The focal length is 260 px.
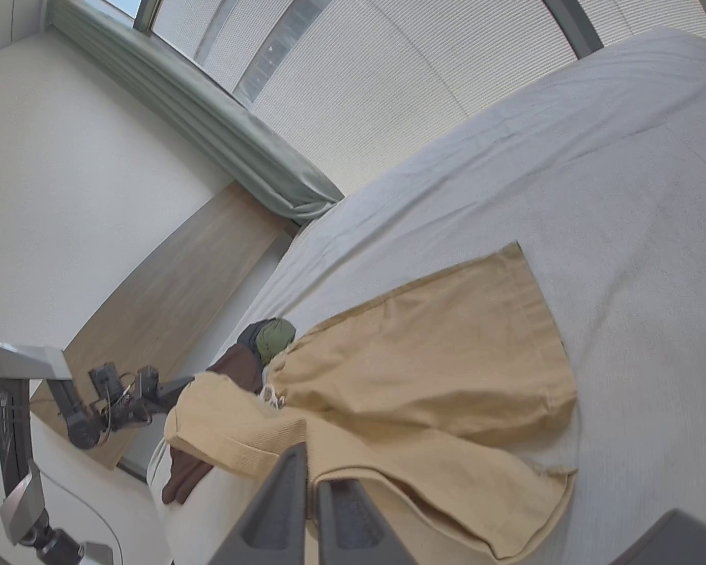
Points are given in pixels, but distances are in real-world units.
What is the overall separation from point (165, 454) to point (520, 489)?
2.991 ft

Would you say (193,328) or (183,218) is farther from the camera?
(183,218)

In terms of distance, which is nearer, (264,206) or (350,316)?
(350,316)

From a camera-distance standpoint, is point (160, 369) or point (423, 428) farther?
point (160, 369)

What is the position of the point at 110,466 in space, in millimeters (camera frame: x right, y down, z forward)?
(-822, 630, 535)

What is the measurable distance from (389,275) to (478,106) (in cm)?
99.5

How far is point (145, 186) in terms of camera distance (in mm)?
1014

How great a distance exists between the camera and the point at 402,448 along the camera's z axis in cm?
21.1

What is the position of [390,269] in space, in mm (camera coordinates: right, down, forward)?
(72, -25, 507)

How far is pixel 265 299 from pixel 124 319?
566mm

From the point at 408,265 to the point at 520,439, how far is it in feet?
1.117

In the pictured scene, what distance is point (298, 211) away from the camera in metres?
1.360

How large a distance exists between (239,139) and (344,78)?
582 mm

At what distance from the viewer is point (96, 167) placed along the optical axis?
0.851m

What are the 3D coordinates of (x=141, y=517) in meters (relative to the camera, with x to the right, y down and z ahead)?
(-0.795, 0.914, 0.571)

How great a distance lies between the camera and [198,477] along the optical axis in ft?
1.291

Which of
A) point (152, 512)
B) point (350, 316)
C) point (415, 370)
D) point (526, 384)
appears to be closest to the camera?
point (526, 384)

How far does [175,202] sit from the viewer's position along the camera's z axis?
3.628 feet

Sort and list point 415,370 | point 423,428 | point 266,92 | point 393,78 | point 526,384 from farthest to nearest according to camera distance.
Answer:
point 266,92 → point 393,78 → point 415,370 → point 423,428 → point 526,384

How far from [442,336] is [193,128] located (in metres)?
1.526

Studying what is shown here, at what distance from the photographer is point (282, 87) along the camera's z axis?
1.110m

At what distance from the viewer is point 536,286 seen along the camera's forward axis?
257 millimetres

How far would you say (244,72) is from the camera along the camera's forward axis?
1077mm
